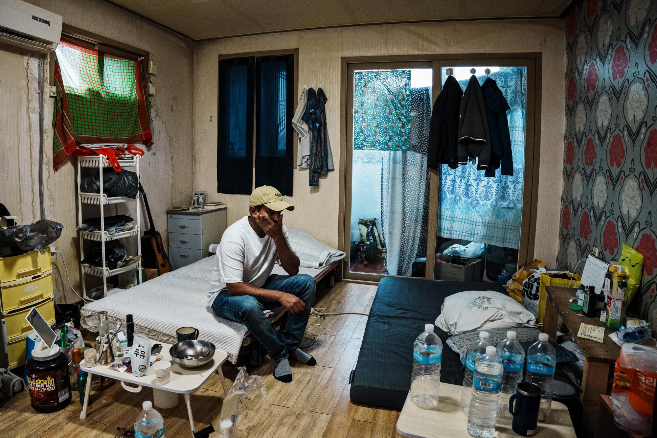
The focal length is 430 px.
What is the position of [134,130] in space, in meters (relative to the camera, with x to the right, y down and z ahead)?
(-1.85, -0.84, 4.07)

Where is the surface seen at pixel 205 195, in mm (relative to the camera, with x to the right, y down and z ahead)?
(-1440, -272, 5000)

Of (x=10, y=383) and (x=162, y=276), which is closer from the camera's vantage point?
(x=10, y=383)

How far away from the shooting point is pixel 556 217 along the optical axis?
403cm

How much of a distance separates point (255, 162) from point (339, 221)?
3.82 ft

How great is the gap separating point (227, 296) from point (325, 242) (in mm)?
2141

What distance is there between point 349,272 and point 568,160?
2348mm

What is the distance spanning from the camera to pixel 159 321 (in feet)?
8.53

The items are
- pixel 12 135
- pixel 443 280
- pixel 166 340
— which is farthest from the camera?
pixel 443 280

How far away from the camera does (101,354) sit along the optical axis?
6.73 ft

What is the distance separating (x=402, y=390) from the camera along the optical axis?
2146 millimetres

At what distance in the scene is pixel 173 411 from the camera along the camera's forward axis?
2148 mm

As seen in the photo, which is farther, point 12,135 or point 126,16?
point 126,16

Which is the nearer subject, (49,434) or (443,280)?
(49,434)

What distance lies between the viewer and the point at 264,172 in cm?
474

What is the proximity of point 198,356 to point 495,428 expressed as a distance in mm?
1328

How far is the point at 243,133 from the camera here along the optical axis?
479cm

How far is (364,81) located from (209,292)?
9.09ft

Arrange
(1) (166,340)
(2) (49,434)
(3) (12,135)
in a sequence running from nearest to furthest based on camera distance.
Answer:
(2) (49,434)
(1) (166,340)
(3) (12,135)

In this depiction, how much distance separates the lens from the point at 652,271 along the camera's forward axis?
218cm

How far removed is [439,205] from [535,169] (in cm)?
94

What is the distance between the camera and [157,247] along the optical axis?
423cm

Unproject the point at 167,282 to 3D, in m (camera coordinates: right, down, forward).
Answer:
(-1.26, 0.50, 3.37)
